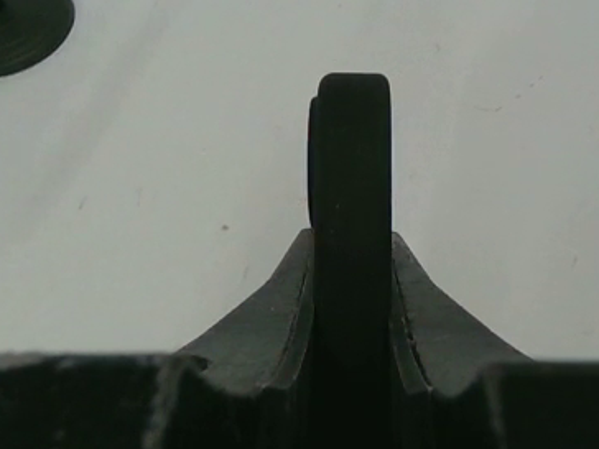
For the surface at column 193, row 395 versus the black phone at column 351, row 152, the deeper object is the black phone at column 351, row 152.
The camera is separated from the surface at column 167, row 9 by 21.4 in.
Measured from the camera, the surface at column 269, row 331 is 3.5 in away.
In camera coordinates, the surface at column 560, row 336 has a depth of 14.8 in.
